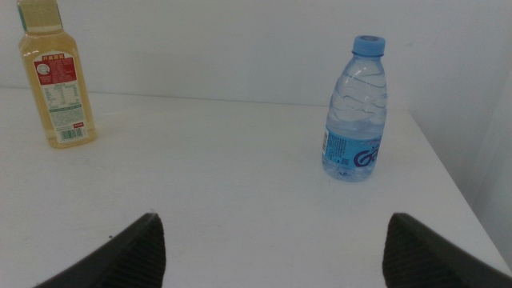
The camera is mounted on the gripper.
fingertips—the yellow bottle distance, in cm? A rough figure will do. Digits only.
41
